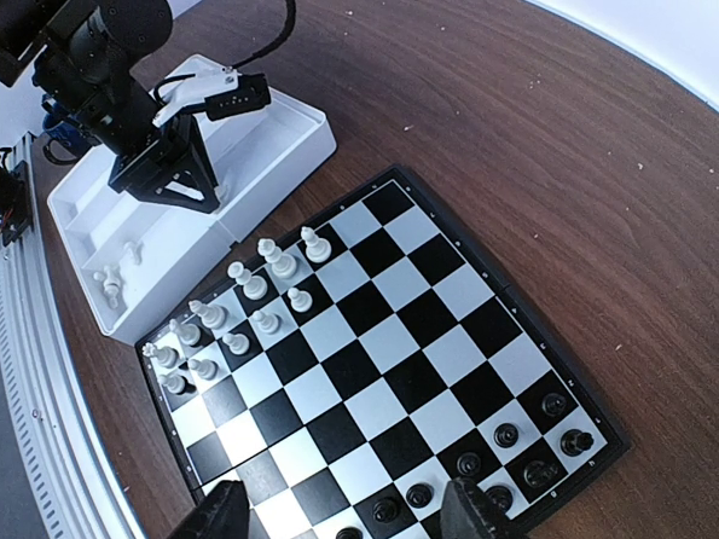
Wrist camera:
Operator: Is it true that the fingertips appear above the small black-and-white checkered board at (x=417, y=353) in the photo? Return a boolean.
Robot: False
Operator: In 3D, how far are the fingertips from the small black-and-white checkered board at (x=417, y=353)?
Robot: 18.3 cm
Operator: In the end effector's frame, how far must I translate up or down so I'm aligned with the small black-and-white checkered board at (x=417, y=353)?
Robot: Down by 6.3 cm
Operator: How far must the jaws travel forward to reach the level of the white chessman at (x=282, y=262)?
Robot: 23.2 cm
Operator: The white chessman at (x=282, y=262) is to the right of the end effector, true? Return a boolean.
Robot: False
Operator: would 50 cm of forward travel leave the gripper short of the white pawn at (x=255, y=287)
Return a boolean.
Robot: False
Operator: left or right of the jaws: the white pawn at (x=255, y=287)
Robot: Left
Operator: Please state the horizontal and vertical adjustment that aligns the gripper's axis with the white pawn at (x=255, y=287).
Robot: Left by 6.7 cm, down by 4.1 cm
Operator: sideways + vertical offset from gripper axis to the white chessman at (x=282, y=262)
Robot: Left by 4.6 cm, down by 2.4 cm
